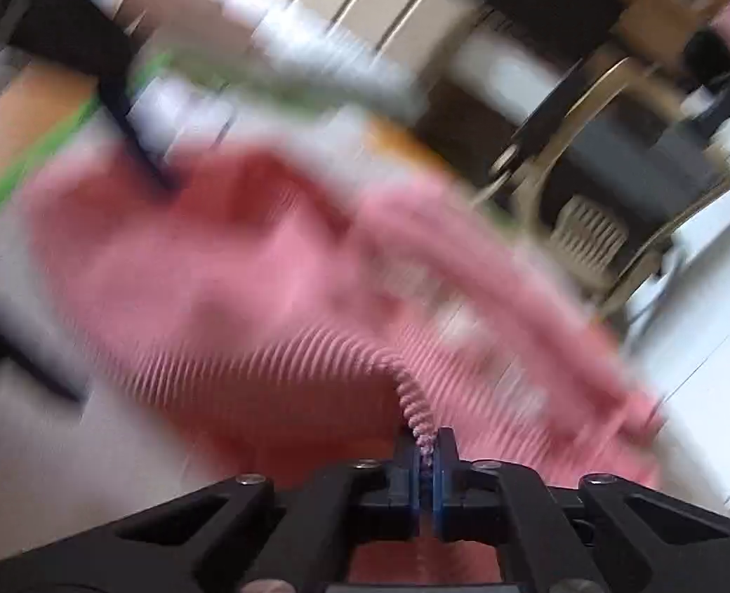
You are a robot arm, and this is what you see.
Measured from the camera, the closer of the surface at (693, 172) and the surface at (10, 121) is the surface at (10, 121).
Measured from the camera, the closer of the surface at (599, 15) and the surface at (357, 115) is the surface at (357, 115).
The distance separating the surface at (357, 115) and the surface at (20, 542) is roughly 721 millimetres.
